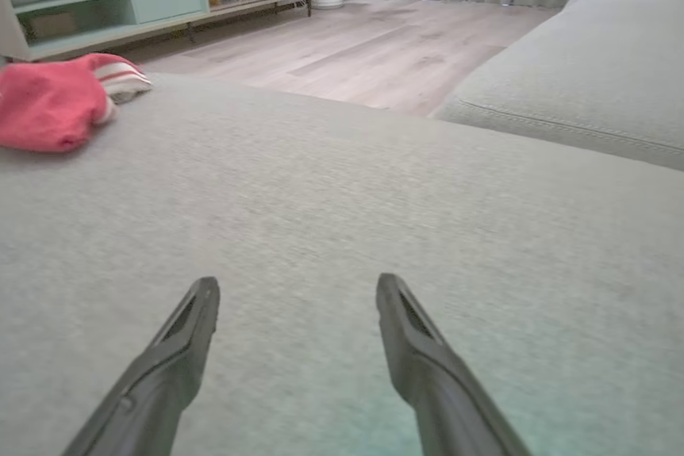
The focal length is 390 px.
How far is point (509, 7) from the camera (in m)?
2.72
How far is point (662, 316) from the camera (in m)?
0.14
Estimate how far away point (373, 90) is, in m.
1.50
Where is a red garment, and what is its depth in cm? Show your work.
Position in the image: (28, 111)
Edges: (31, 63), (40, 151)
Span in pixels = √((40 − 31)² + (151 − 63)²) = 88 px
True span ≈ 6.5 cm
Depth = focal length × true span / span in pixels = 390 × 6.5 / 88 = 28.8 cm
